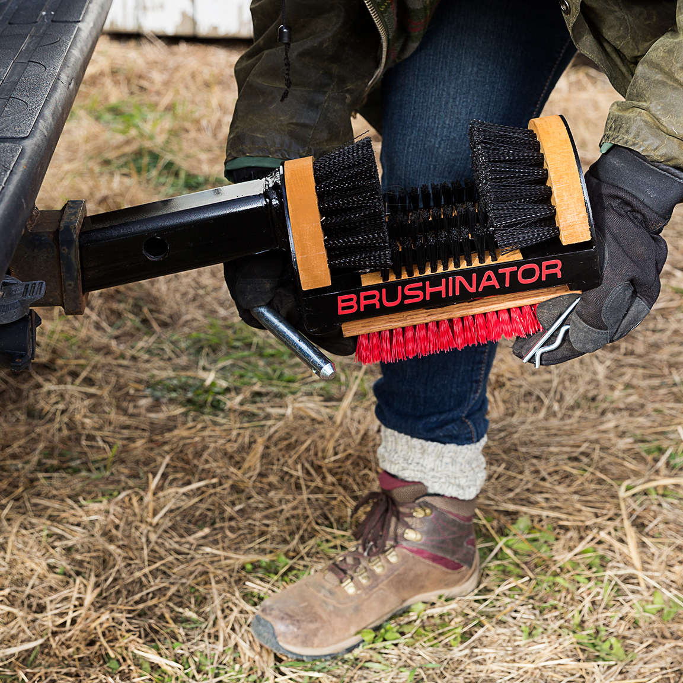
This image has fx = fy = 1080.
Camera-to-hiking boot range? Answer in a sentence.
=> I'd say 1.185 metres.
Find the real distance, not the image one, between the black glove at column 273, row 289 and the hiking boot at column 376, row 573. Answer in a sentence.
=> I get 0.388 metres.
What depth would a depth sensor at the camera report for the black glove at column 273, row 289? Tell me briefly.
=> Around 0.961 metres.
